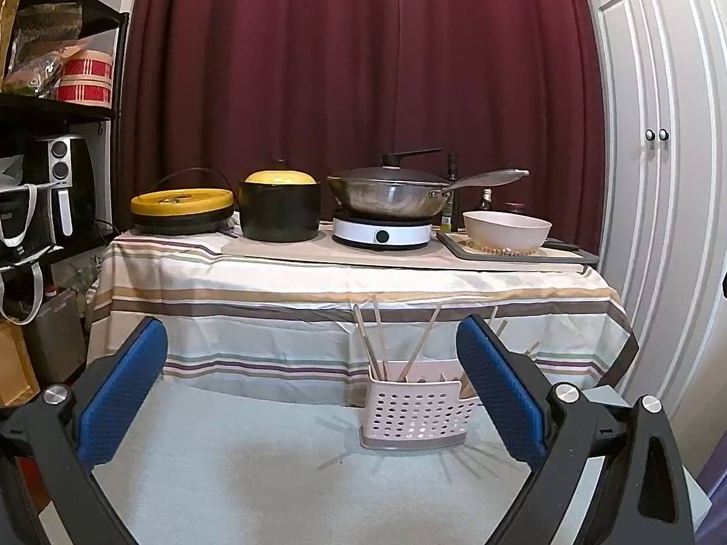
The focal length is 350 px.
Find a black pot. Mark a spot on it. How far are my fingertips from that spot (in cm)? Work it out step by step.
Where the fingertips would meet: pixel (312, 313), depth ≈ 13.1 cm
Black pot: pixel (280, 207), depth ≈ 84.0 cm
Forward = object depth - fingertip depth = 84.0 - 13.1 = 70.9 cm
Right of the fingertips ≈ -7.8 cm
Down from the fingertips ≈ -7.0 cm
Distance = sqrt(forward^2 + right^2 + down^2) = sqrt(70.9^2 + (-7.8)^2 + (-7.0)^2) = 71.7 cm
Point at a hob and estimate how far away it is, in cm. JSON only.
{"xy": [382, 235], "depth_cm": 75.9}
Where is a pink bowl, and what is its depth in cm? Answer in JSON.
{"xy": [507, 228], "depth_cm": 68.5}
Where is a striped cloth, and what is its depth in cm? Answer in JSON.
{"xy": [312, 298], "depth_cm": 67.8}
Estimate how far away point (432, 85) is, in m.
1.073
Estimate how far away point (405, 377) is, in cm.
51.4
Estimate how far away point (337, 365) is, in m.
0.692
